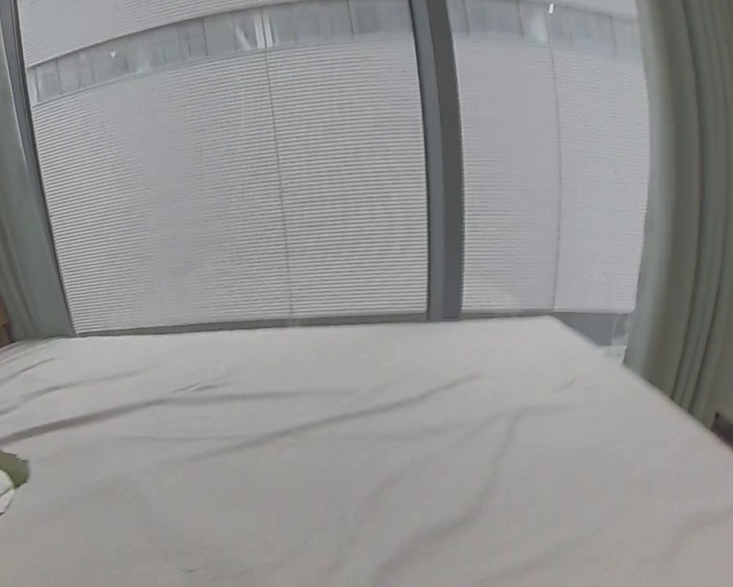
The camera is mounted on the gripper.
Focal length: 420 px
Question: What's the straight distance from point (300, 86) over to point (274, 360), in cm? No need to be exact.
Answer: About 91 cm.

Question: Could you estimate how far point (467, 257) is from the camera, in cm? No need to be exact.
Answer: About 145 cm.

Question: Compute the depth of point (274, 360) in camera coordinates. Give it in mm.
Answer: About 1050 mm.

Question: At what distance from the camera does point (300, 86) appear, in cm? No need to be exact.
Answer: About 137 cm.

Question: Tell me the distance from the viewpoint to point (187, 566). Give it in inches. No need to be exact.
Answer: About 16 in.

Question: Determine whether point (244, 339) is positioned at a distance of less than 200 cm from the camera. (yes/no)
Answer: Yes.

